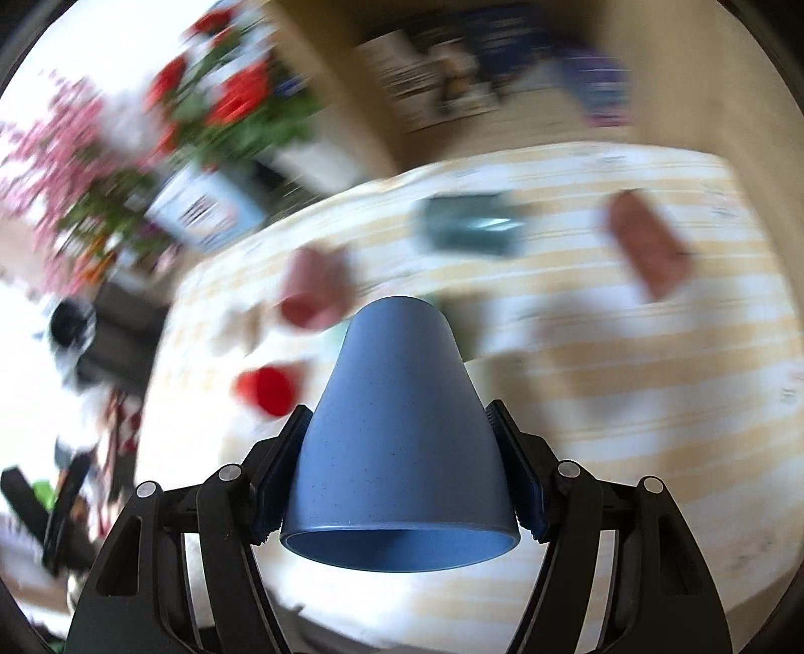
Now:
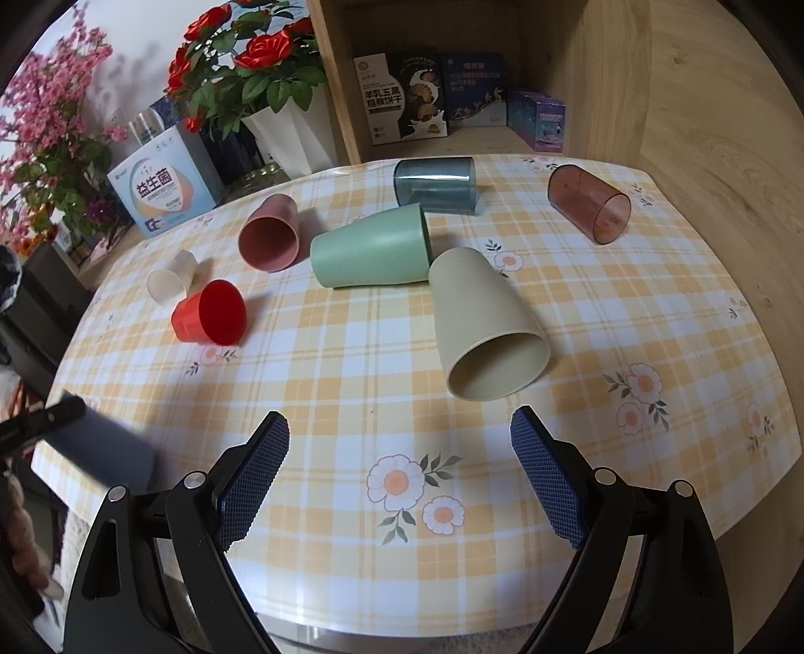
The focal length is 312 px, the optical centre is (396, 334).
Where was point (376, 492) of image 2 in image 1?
hidden
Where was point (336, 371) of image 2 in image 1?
hidden
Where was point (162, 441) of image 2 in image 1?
hidden
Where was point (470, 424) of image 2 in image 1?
hidden
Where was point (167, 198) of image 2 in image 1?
[214, 219]
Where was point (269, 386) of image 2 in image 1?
hidden
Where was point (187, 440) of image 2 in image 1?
hidden
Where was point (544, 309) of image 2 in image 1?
[564, 405]
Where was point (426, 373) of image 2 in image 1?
hidden
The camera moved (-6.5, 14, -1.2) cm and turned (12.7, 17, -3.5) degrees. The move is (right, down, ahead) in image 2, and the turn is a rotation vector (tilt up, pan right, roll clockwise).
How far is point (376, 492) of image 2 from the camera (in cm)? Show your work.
In image 1: hidden, so can't triangulate
Estimated depth ≈ 18.5 cm
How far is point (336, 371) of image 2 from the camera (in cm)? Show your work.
In image 1: hidden, so can't triangulate
Estimated depth ≈ 24.6 cm
